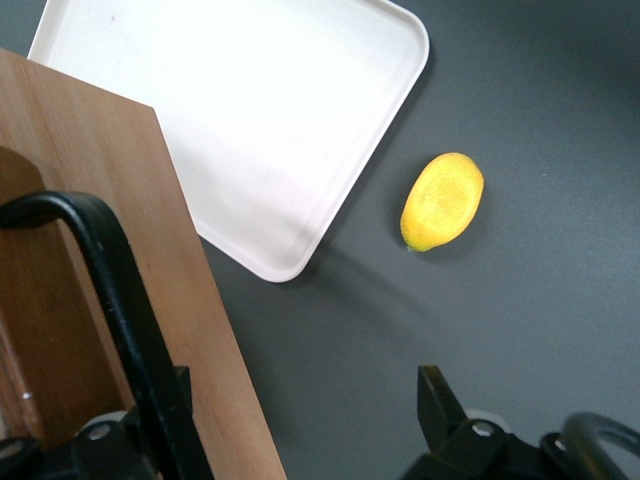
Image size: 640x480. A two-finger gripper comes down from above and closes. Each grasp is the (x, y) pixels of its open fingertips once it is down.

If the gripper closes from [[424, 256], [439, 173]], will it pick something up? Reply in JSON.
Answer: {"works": false, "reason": "finger_hits_object"}

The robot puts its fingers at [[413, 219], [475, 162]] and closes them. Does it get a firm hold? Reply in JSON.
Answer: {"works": false, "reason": "finger_hits_object"}

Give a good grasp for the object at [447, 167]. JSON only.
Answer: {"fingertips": [[400, 182], [476, 227]]}

